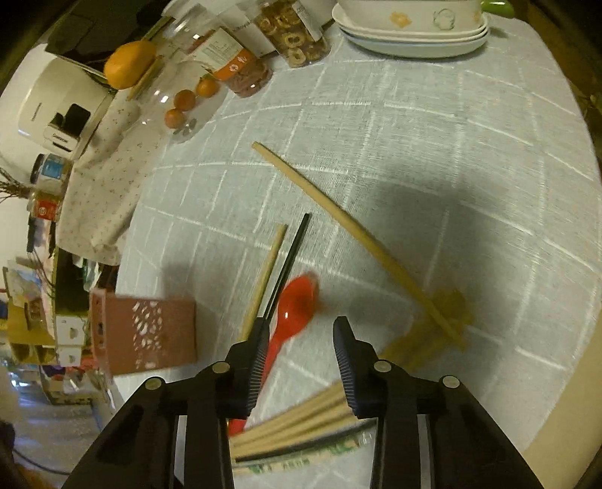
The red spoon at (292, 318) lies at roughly 0.149 metres from the camera.
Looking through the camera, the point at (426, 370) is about 0.116 metres away.
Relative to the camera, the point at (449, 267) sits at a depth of 0.119 metres.
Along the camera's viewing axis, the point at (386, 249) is 0.139 metres out.
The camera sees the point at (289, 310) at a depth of 0.149 metres.
